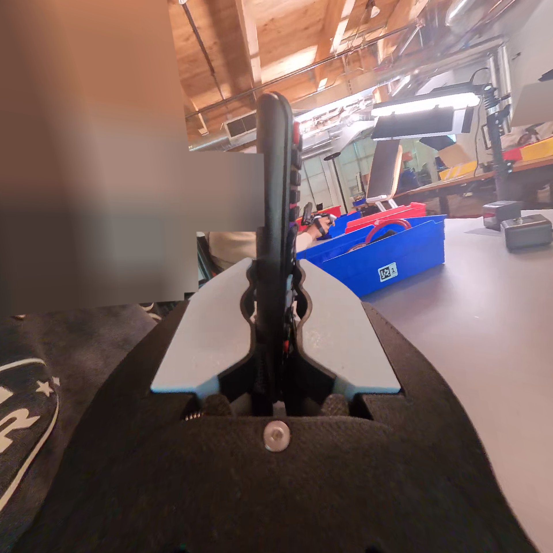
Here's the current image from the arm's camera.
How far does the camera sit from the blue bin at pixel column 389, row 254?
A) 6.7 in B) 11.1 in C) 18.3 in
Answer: C
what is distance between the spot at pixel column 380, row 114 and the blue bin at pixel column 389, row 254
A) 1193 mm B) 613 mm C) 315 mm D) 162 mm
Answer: B
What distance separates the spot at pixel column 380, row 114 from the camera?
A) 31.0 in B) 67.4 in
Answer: A
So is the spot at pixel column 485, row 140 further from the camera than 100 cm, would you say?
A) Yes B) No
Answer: A
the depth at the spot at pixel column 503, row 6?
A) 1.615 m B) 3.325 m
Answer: B
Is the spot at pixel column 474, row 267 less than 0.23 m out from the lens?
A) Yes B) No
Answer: B
